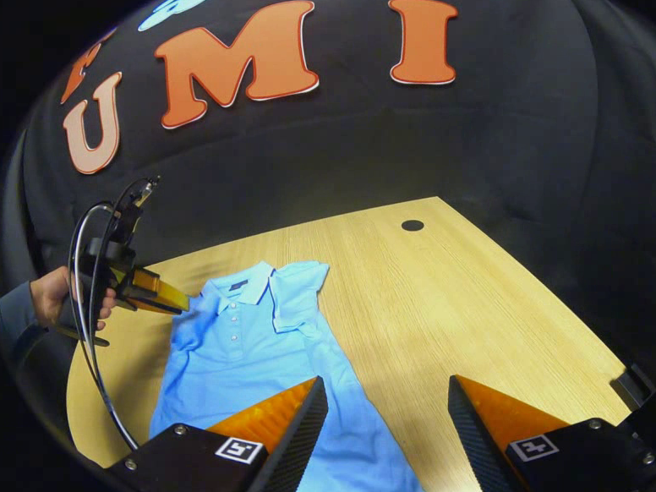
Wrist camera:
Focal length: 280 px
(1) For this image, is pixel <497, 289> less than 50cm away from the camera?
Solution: Yes
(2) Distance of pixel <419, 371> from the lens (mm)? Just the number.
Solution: 285
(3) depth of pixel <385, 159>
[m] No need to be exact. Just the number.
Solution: 0.62
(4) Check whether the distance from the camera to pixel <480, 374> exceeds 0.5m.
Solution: No
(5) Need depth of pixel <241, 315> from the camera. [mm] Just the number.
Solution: 438
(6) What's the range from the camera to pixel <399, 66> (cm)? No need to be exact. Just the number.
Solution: 46
